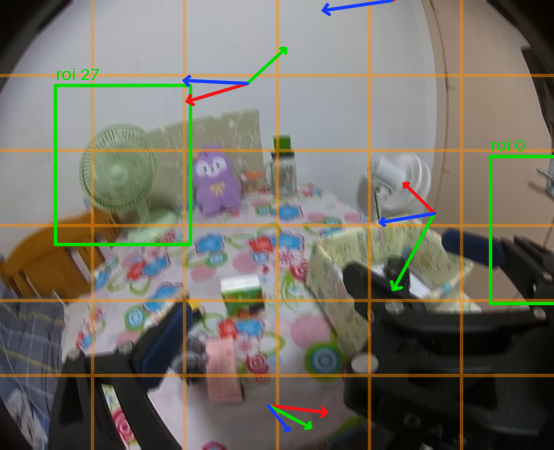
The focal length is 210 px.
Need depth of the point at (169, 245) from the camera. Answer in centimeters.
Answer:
49.4 centimeters
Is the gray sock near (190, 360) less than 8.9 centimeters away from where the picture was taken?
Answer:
No
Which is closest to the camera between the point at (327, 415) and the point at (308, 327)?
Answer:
The point at (327, 415)
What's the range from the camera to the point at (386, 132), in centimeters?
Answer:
83.5 centimeters
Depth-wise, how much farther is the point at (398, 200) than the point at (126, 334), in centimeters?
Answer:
49.5 centimeters
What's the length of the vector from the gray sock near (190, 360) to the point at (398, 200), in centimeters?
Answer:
86.7 centimeters
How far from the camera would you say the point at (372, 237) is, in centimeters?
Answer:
31.4 centimeters
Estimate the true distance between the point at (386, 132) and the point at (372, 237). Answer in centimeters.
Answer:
82.5 centimeters
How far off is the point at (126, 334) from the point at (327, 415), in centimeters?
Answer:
32.9 centimeters
